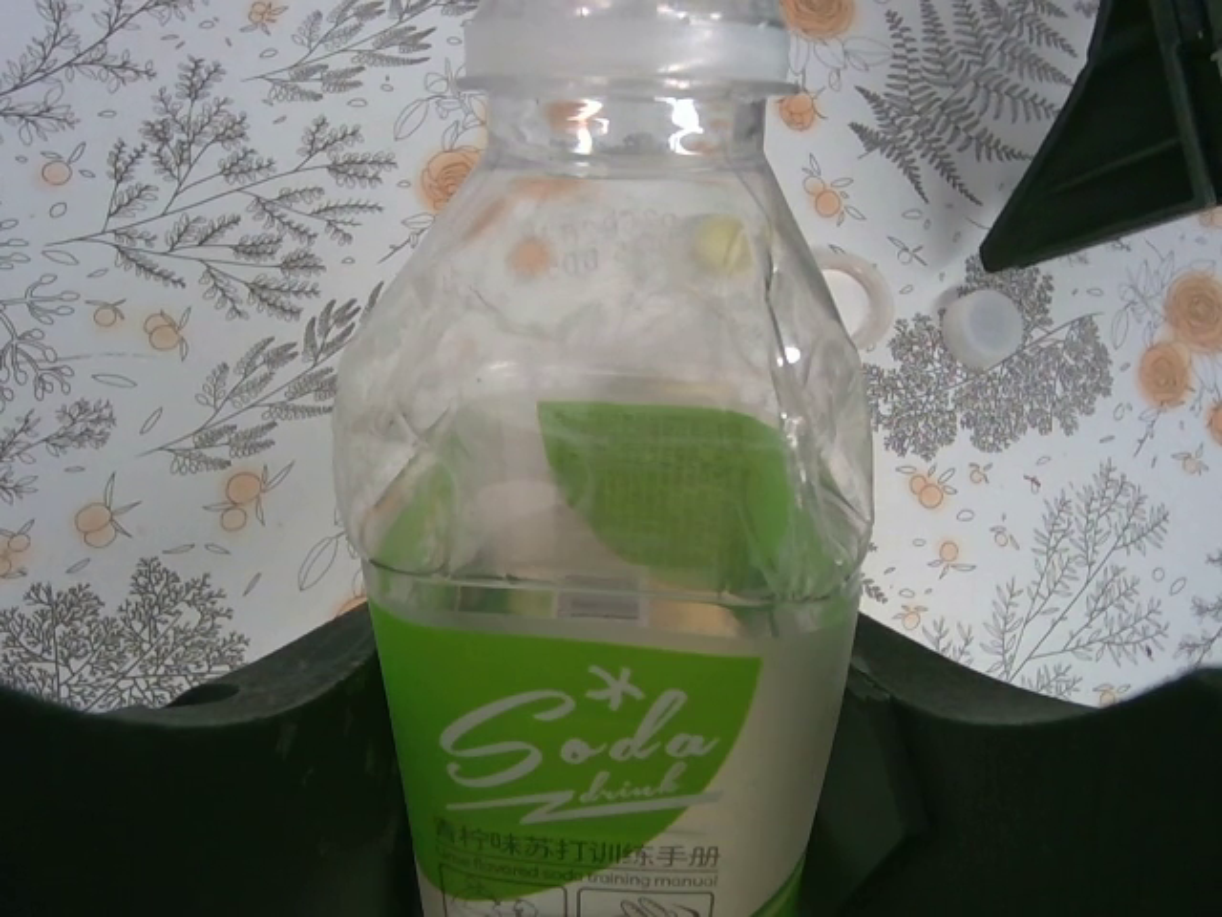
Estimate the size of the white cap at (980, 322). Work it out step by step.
Real size ≈ 3.3 cm
Opposite edges: (966, 295), (1000, 361)
Apparent size = √((1000 - 966)² + (361 - 295)²) = 74 px
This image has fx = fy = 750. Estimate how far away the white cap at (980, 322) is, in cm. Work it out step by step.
Distance from the camera = focal length · real size / apparent size = 750 · 3.3 / 74 = 33.4 cm
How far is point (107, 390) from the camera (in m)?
0.255
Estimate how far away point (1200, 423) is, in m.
0.349
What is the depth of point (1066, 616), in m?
0.320
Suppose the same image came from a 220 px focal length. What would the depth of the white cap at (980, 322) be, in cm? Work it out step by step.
Distance from the camera = focal length · real size / apparent size = 220 · 3.3 / 74 = 9.8 cm
